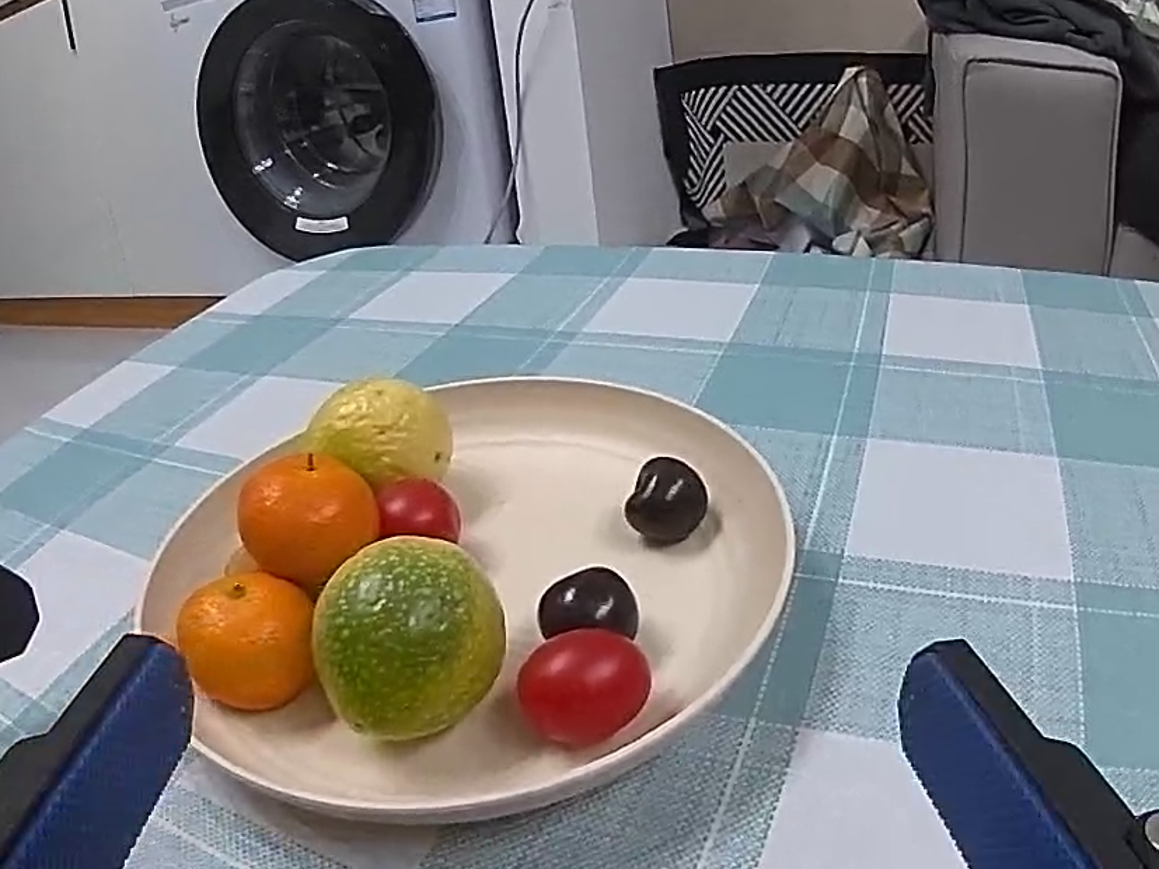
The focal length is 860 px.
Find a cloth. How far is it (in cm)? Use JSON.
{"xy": [844, 187], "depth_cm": 142.6}
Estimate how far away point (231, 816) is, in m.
0.196
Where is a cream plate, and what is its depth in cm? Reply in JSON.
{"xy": [548, 459], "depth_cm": 31.8}
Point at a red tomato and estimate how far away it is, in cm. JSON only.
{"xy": [587, 680], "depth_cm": 19.3}
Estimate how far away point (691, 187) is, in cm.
167.6
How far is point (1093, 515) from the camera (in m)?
0.252
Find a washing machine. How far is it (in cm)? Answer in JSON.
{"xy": [331, 16], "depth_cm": 118.5}
